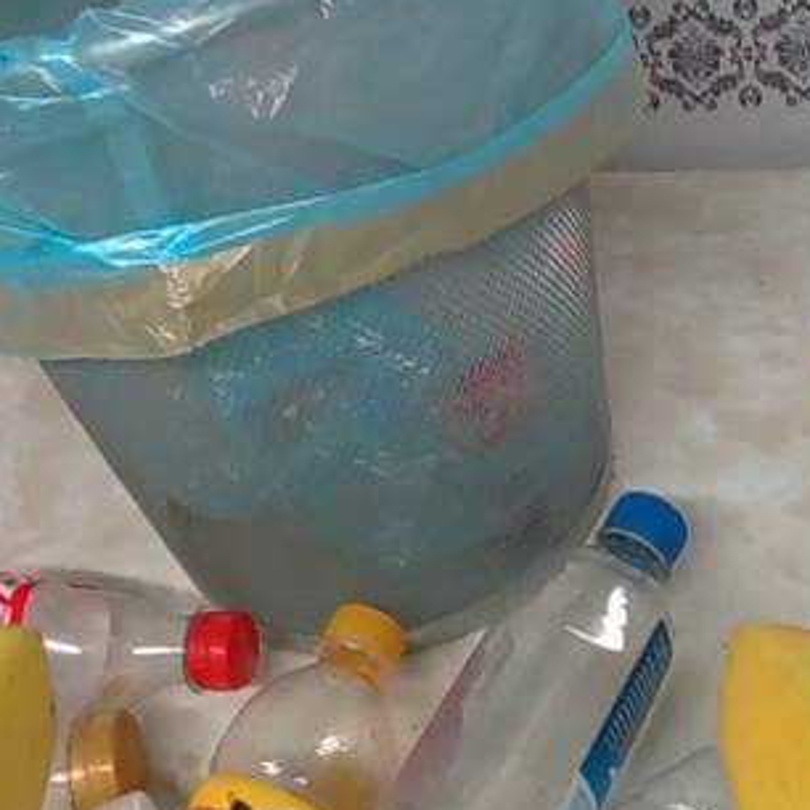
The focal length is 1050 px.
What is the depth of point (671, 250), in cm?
58.8
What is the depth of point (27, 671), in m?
0.088
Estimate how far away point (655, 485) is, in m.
0.457
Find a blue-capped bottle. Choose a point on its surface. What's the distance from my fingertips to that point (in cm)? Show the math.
Where the fingertips would meet: pixel (386, 677), depth ~ 9.3 cm
Blue-capped bottle: pixel (512, 774), depth ~ 33.4 cm
Ahead = object depth - fingertip depth = 33.4 - 9.3 = 24.1 cm
Right of the fingertips ~ 4.2 cm
Down from the fingertips ~ 12.2 cm
Total distance = sqrt(ahead**2 + right**2 + down**2) = sqrt(24.1**2 + 4.2**2 + 12.2**2) = 27.3 cm
